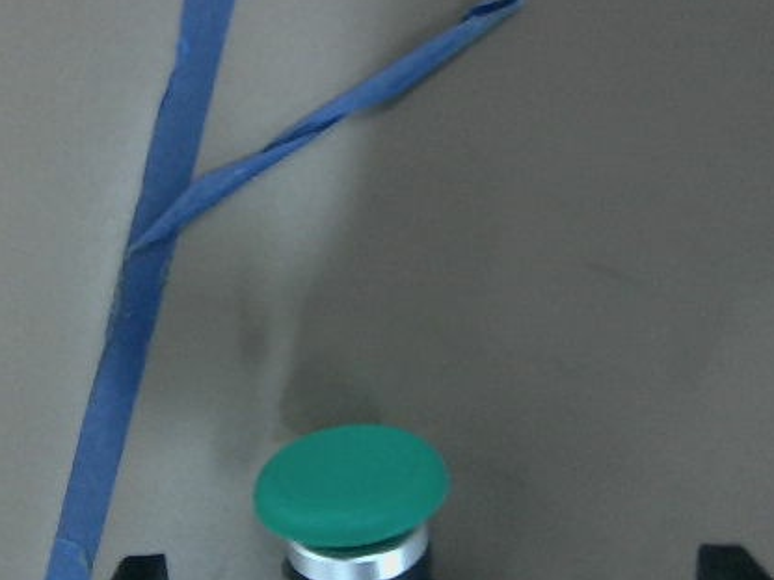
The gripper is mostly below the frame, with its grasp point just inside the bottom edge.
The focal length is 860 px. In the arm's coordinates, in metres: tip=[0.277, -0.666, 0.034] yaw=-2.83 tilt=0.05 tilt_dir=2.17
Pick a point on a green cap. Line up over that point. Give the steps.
Green cap: at (360, 484)
Going straight down, the gripper lands at: (422, 552)
Gap right in the picture ≈ -0.012 m
Gap up in the picture ≈ 0.012 m
Picture right, in the arm's axes = (cos(yaw), sin(yaw)) = (cos(-2.83), sin(-2.83)) = (-0.952, -0.307)
Picture up, in the arm's axes = (-sin(yaw), cos(yaw)) = (0.307, -0.952)
Move = gap right × picture right + gap up × picture up = -0.012 × (-0.952, -0.307) + 0.012 × (0.307, -0.952) = (0.015, -0.008) m
Target = tip + move = (0.277, -0.666) + (0.015, -0.008) = (0.292, -0.674) m
Length of the move = √(0.015² + (-0.008)²) = 0.017 m
Lined up to begin with (within 0.02 m)? 0.017 < 0.02, so yes
